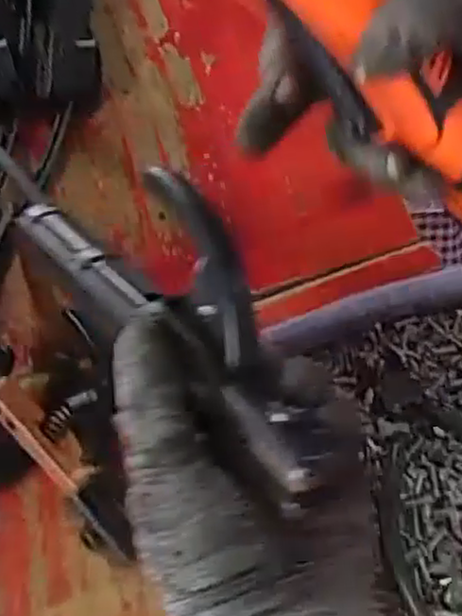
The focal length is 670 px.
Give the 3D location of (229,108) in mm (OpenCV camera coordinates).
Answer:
(-1, -131, 426)

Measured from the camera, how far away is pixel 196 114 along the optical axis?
425mm

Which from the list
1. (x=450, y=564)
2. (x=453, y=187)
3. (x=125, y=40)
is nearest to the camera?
(x=453, y=187)

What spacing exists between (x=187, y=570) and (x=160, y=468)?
2.9 cm

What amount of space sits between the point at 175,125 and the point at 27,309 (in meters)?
0.15

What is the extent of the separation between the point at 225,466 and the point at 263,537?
23mm

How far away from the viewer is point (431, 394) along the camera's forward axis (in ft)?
1.12

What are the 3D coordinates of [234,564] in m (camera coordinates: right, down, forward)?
(0.001, 0.071, 0.196)

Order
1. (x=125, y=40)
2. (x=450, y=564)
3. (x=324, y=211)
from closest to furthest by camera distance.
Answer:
(x=450, y=564)
(x=324, y=211)
(x=125, y=40)

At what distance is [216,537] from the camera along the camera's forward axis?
198mm

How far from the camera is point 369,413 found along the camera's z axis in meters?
0.34

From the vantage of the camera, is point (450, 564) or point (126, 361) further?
point (450, 564)

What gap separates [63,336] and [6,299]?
0.04 metres

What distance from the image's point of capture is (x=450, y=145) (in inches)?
9.15

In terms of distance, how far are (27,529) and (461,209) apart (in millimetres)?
259

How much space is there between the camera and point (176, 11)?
1.477 ft

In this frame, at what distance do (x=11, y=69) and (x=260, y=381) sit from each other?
30.6 cm

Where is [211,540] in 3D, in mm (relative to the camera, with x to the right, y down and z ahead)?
(-5, 65, 198)

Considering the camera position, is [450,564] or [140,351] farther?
[450,564]

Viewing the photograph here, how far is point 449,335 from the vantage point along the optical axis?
0.35m

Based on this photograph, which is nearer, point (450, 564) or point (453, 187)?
point (453, 187)

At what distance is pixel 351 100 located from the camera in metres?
0.22

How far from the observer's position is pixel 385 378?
1.134 feet
